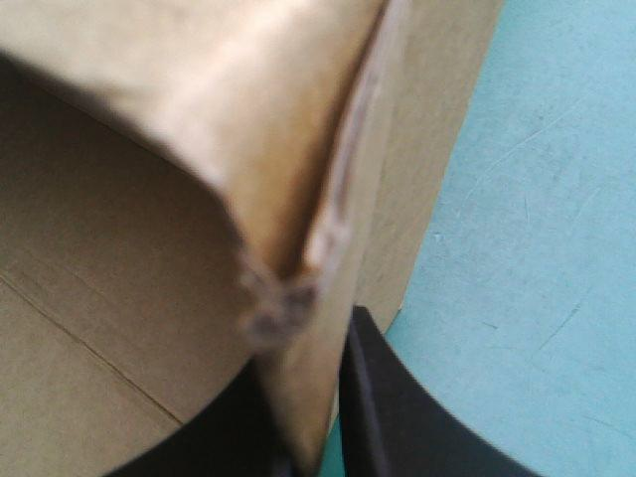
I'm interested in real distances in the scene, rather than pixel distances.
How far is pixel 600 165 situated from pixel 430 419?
0.703 ft

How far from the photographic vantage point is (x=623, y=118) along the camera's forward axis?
0.25 m

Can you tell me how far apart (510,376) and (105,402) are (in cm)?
16.7

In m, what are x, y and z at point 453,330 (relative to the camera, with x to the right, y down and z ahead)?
(0.060, 0.051, 0.217)

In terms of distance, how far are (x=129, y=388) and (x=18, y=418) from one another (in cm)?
5.2

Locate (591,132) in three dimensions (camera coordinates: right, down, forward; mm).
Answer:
(139, -42, 250)

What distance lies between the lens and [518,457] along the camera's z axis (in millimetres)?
195

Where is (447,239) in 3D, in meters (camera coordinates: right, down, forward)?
(0.063, 0.012, 0.236)

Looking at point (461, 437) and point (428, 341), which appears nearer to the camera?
point (461, 437)

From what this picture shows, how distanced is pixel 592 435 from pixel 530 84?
17.4 cm

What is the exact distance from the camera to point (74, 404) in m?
0.20

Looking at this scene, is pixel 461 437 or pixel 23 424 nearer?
pixel 461 437

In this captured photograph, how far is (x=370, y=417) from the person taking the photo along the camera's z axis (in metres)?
0.07

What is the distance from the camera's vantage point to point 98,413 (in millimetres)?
201

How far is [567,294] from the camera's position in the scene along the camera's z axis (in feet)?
0.71

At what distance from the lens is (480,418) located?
201 mm

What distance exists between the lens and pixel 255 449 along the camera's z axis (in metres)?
0.07

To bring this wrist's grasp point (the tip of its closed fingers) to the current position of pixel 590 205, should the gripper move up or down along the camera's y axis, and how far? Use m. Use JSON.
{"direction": "up", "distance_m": 0.037}

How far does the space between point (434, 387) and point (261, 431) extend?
0.518 ft

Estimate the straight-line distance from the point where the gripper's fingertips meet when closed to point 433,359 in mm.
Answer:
108

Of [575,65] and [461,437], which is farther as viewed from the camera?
[575,65]

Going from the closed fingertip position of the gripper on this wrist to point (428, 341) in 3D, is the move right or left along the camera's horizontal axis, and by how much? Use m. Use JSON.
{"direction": "right", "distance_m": 0.048}

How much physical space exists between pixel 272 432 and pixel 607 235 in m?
0.21

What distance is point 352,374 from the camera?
0.09 m

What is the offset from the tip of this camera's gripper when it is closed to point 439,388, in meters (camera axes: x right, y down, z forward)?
(0.050, 0.041, 0.086)
